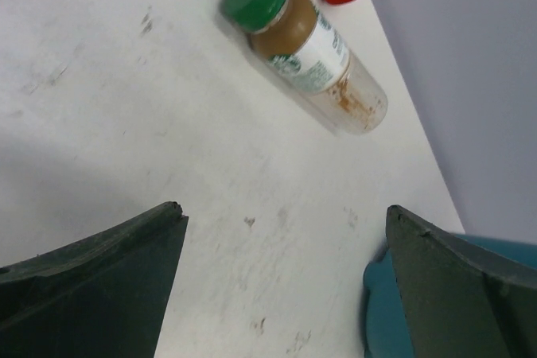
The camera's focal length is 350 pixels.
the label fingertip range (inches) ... 5
